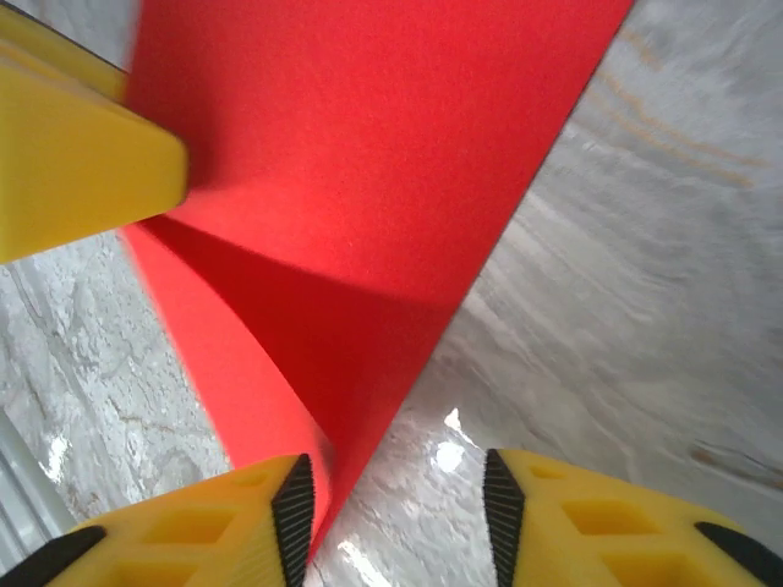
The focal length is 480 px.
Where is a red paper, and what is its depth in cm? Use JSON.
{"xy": [368, 140], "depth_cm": 11.0}
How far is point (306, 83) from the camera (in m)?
0.108
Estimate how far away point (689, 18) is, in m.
0.088
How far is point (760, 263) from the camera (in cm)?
8.4
